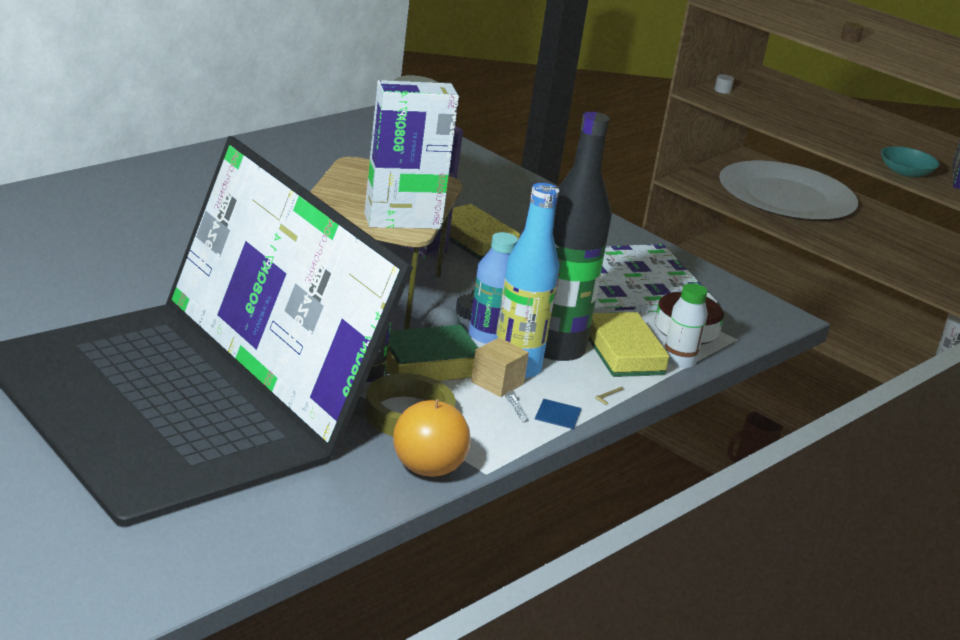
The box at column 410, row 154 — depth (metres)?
1.71 meters

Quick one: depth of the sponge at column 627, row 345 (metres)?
1.79 meters

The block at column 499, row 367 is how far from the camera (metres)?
1.69 meters

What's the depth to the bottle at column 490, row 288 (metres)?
1.78 meters

